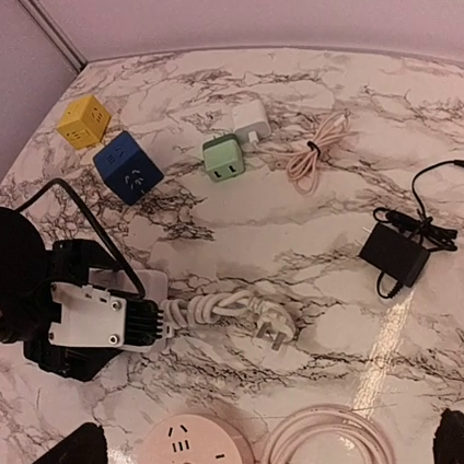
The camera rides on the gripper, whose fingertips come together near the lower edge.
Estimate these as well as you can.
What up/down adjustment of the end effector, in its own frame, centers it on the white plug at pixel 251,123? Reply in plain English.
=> The up/down move of the end effector in its own frame that lines it up with the white plug at pixel 251,123 is 44 mm up.
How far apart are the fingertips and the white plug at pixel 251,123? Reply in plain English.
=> Measured from the fingertips, the white plug at pixel 251,123 is 384 mm away.
